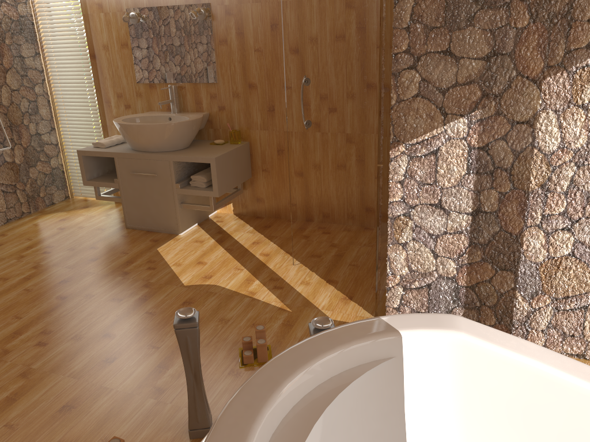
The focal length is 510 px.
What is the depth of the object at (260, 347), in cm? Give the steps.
Opposite edges: (257, 325), (257, 365)
Actual span ~ 17.3 cm
Apparent span = 365 - 325 = 40 px
Depth = focal length * actual span / apparent span = 510 * 17.3 / 40 = 220.6 cm
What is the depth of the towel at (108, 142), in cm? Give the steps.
Opposite edges: (93, 146), (123, 137)
Actual span ~ 23.1 cm
Apparent span = sqrt((123 - 93)**2 + (146 - 137)**2) = 31 px
Depth = focal length * actual span / apparent span = 510 * 23.1 / 31 = 380.0 cm
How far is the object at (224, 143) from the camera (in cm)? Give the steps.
Opposite edges: (209, 144), (228, 142)
Actual span ~ 13.5 cm
Apparent span = sqrt((228 - 209)**2 + (144 - 142)**2) = 19 px
Depth = focal length * actual span / apparent span = 510 * 13.5 / 19 = 362.4 cm
